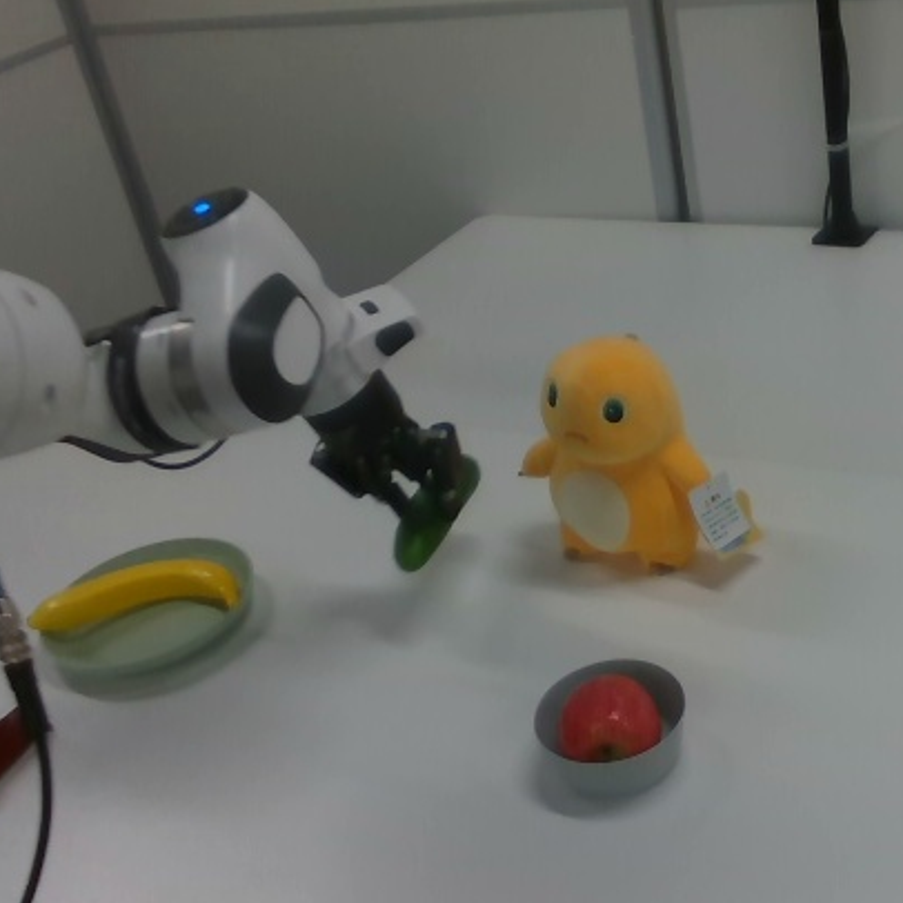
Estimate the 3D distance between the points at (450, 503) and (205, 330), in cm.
32.2
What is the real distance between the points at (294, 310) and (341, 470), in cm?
24.9
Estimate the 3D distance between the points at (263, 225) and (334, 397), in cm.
14.9
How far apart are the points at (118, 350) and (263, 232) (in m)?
0.132
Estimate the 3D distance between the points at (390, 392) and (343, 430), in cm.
5.2
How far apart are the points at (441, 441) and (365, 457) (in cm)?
7.3
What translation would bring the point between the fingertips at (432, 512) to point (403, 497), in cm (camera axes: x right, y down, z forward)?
-2.6, -1.4, 0.0
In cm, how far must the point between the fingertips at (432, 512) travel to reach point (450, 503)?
3.6
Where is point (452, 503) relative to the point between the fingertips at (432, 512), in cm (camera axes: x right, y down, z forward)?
2.2, -0.8, -2.9
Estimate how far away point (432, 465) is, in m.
1.185
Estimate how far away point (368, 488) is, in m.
1.206
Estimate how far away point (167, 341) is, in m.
0.939
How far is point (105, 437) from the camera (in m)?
0.960
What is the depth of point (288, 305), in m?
0.959
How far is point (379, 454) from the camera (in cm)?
115.5
